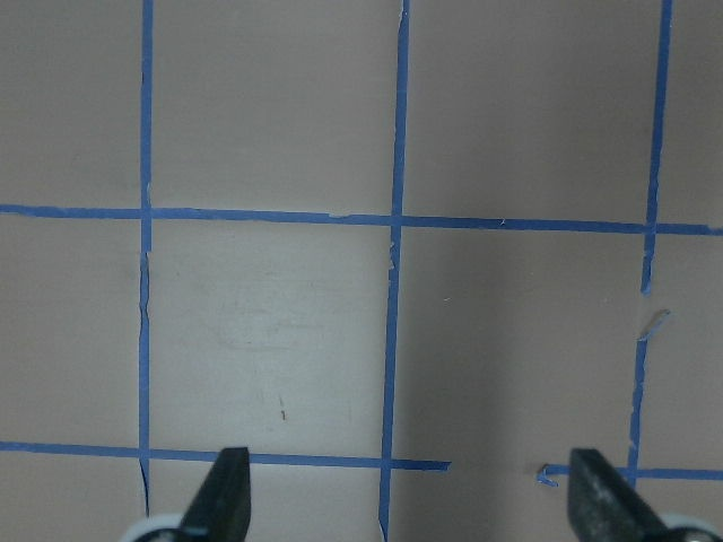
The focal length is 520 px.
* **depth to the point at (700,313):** 501 millimeters
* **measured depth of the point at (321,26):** 487 millimeters
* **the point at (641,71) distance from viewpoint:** 486 millimeters
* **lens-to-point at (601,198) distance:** 495 millimeters
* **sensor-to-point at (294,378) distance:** 513 millimeters
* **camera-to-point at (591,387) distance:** 508 millimeters
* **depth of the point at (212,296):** 508 millimeters
